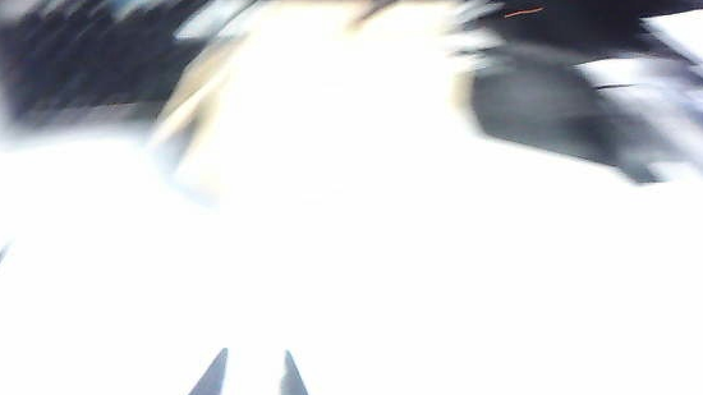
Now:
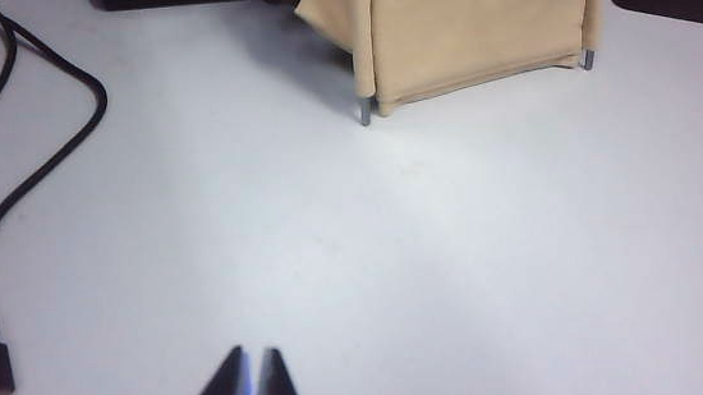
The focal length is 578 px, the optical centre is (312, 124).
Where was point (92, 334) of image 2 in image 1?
out of view
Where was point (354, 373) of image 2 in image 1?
out of view
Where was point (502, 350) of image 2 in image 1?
out of view
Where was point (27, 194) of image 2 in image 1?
out of view
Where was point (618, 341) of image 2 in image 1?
out of view
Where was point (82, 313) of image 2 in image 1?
out of view
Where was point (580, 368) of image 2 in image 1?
out of view
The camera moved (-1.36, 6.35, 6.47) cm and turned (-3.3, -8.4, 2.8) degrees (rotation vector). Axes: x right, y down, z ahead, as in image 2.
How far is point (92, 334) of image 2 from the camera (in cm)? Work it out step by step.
Match in image 1: out of view, so can't triangulate
Depth ≈ 21.1 cm
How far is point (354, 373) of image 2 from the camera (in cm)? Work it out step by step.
Match in image 1: out of view, so can't triangulate
Depth ≈ 21.5 cm
